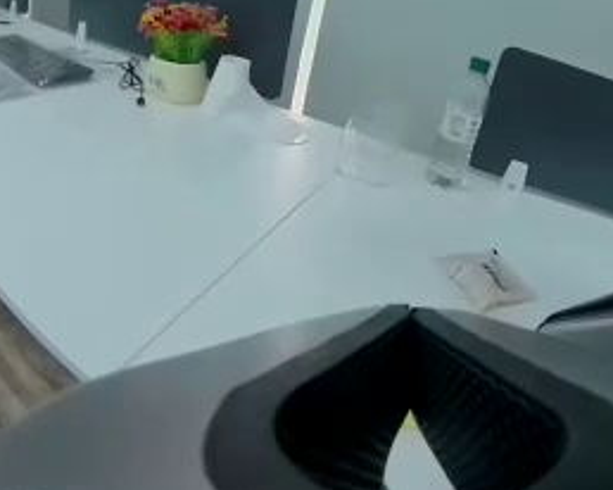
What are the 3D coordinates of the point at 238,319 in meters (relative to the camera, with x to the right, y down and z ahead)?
(-0.055, 0.061, 0.311)

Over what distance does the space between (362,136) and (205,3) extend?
47.4cm

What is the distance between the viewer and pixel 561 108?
1.527 ft

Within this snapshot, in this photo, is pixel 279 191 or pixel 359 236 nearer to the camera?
pixel 359 236

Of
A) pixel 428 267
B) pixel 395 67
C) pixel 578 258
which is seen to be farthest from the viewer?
pixel 395 67

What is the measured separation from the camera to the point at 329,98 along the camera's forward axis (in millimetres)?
964

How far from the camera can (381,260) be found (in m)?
0.39

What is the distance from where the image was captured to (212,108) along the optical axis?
0.63 metres

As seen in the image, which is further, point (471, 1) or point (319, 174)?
point (471, 1)

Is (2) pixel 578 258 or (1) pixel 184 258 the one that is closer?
(1) pixel 184 258

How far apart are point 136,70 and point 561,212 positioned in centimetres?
95.0

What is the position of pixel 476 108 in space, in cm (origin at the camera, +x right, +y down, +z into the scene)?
(24.9, -19.7, 46.5)

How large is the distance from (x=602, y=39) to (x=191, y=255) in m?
0.93

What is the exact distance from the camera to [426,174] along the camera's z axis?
0.58 m

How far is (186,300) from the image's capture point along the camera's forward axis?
0.32 metres

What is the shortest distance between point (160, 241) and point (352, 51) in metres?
0.75

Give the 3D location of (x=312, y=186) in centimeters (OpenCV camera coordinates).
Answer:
(0.7, -7.8, 49.7)

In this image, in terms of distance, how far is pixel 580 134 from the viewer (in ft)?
1.55

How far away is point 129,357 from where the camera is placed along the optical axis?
10.53 inches

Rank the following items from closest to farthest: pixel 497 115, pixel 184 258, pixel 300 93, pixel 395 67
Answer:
1. pixel 184 258
2. pixel 497 115
3. pixel 395 67
4. pixel 300 93

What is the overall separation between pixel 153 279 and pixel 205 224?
9.1 cm

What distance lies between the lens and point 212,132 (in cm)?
58.6

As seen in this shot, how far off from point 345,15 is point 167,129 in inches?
23.01
